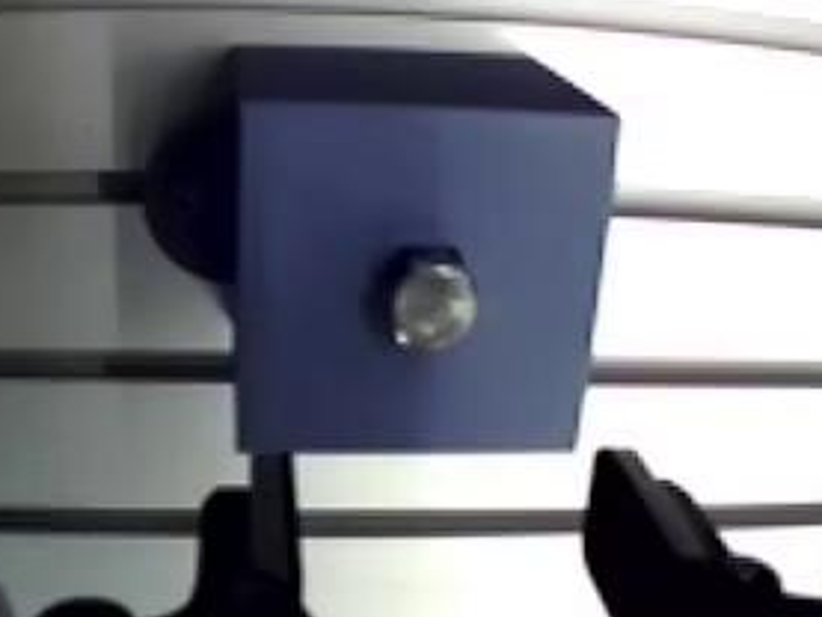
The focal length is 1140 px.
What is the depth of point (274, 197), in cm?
21.6
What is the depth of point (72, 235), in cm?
29.2
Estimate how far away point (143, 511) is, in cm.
33.4
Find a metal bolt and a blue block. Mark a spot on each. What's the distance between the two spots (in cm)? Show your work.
Metal bolt: pixel (437, 304), depth ≈ 21.8 cm
Blue block: pixel (408, 149), depth ≈ 21.2 cm
Difference across the image ≈ 3.0 cm
Depth difference = 21.8 − 21.2 = 0.6 cm
Distance = √(difference across the image² + depth difference²) = √(3.0² + 0.6²) = 3.1 cm
